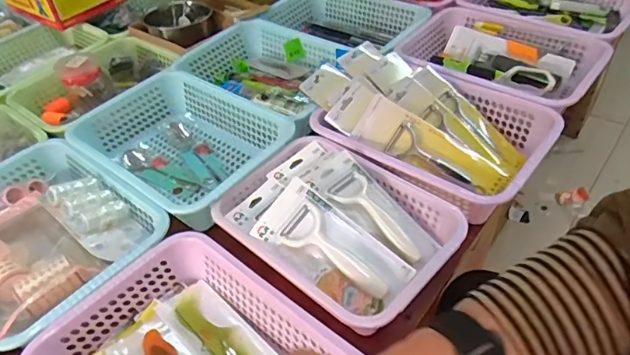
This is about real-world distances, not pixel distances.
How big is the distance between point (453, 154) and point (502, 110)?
145 millimetres

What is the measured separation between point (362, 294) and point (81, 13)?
0.931 meters

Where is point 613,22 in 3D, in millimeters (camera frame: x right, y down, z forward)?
(635, -330, 1029)

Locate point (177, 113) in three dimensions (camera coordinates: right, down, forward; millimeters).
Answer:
(-263, -123, 926)

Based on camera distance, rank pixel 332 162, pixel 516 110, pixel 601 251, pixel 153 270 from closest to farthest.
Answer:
pixel 601 251
pixel 153 270
pixel 332 162
pixel 516 110

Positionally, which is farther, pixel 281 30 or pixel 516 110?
pixel 281 30

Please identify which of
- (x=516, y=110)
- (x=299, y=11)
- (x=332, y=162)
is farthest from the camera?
(x=299, y=11)

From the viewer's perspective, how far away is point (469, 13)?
100.8cm

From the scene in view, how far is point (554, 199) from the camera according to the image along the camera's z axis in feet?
4.379

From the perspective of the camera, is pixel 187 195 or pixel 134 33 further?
pixel 134 33

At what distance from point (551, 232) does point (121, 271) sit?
1.105m

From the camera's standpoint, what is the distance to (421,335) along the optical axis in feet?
1.025

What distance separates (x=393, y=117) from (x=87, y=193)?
18.68 inches

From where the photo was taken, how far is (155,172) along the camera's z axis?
0.826 meters

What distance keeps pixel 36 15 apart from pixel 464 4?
0.976 meters

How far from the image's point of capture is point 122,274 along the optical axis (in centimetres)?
58.9

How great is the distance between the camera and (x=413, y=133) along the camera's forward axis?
723mm

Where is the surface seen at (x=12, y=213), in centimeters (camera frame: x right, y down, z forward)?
(-42.5, 5.1, 67.8)

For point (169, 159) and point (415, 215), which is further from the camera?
point (169, 159)

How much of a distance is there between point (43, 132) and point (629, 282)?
87.5 centimetres

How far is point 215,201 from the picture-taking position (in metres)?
0.682

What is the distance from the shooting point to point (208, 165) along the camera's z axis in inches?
32.97

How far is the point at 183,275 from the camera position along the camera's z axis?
0.636m
